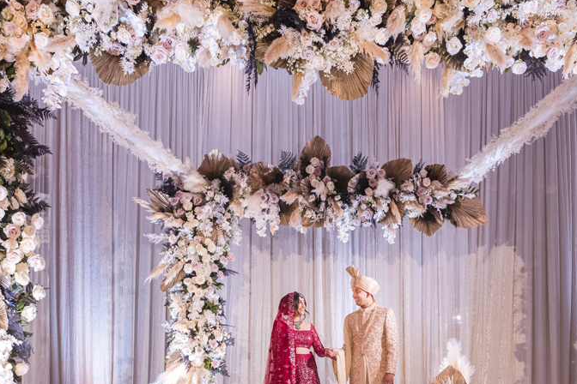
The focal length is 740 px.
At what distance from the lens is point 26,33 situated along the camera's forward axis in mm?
4633

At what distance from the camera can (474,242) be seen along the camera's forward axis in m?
8.73

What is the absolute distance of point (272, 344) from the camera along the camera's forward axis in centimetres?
700

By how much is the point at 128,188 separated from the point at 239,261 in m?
1.62

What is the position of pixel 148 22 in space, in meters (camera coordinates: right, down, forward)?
(-0.87, -1.05, 4.61)

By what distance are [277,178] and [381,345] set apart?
182 centimetres

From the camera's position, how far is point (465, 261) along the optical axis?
28.5 ft

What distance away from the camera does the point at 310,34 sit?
14.8 ft

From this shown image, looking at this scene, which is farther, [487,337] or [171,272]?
[487,337]

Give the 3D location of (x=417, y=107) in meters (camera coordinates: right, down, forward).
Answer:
(1.59, -1.04, 9.02)

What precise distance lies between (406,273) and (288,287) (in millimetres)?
1406

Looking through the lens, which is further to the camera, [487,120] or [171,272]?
[487,120]

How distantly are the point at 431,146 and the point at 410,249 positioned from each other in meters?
1.29

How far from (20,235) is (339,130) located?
494 cm

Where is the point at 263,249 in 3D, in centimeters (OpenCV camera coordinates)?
(-30, 69, 883)

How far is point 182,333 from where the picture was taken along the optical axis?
715 centimetres

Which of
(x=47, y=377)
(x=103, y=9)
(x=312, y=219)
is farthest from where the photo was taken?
(x=47, y=377)

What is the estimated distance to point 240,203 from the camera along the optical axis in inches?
271

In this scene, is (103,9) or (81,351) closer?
(103,9)

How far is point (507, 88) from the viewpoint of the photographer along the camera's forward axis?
902 cm

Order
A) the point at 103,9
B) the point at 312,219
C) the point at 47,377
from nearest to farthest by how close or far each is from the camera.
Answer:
the point at 103,9, the point at 312,219, the point at 47,377

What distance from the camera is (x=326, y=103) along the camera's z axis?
9.11m

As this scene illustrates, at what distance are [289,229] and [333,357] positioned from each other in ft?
7.03
